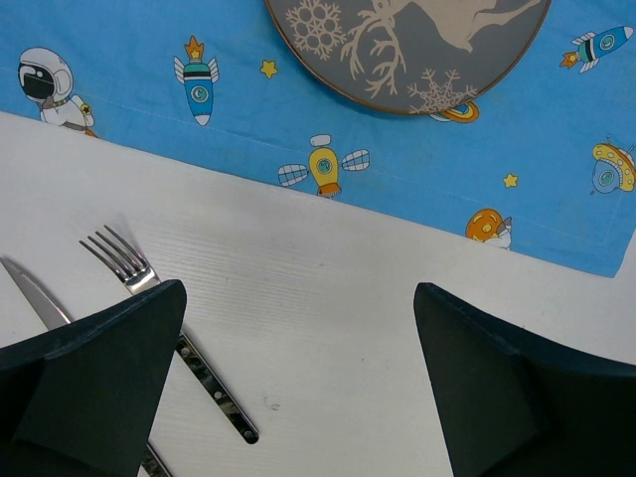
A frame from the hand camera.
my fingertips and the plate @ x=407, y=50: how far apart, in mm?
214 millimeters
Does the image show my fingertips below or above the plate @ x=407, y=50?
below
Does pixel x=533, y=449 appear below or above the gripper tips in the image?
below
